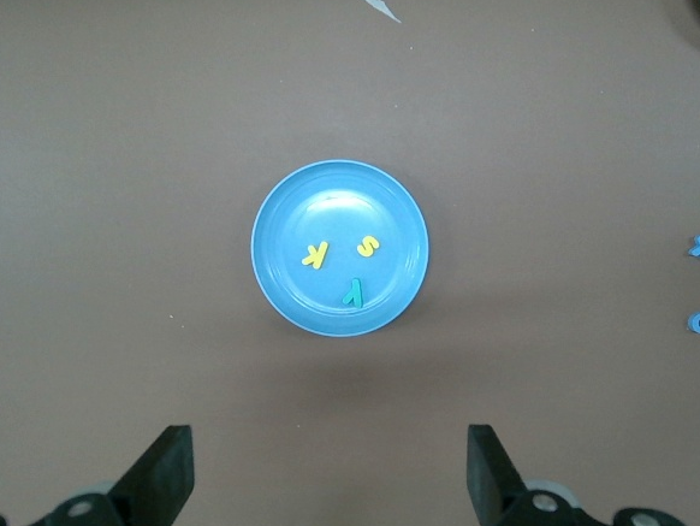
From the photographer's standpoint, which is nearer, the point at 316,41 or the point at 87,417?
the point at 316,41

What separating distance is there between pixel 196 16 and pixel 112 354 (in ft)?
1.333

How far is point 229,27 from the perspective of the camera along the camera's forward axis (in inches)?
20.47

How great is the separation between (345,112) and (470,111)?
0.463 ft

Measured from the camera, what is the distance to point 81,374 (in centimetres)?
57.2

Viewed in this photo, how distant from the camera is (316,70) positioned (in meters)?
0.521

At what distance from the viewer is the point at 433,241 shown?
1.762 ft

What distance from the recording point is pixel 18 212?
55.3 cm

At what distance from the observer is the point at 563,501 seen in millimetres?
105

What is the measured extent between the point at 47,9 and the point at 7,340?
1.275ft

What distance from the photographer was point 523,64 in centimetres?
51.2

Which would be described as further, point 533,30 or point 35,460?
point 35,460

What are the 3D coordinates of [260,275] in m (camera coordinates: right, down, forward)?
(-0.100, 0.013, 0.525)

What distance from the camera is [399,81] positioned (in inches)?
20.44

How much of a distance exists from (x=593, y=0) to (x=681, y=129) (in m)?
0.175

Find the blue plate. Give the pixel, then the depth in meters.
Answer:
(332, 200), 0.529 meters

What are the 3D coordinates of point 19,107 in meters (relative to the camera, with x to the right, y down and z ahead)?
(-0.380, -0.179, 0.539)
